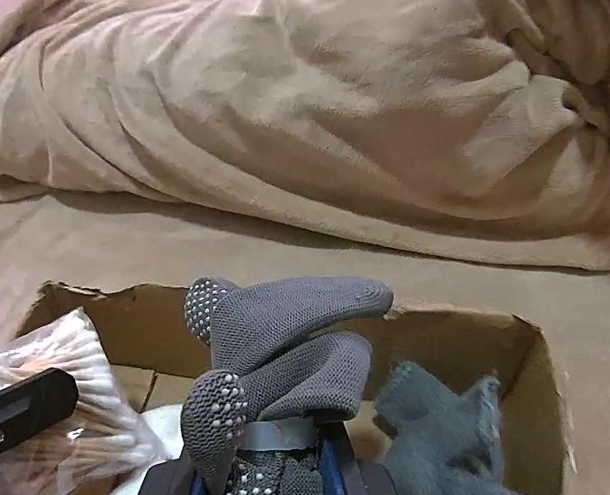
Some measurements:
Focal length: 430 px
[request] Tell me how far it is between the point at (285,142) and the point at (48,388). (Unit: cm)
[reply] 22.7 cm.
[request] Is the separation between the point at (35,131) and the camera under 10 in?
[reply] Nope.
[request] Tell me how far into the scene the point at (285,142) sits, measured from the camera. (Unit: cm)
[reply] 29.9 cm.
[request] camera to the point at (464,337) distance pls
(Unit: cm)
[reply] 17.9 cm.
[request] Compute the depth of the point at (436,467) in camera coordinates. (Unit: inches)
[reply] 5.5 in.
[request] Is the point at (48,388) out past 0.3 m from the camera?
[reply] Nope.
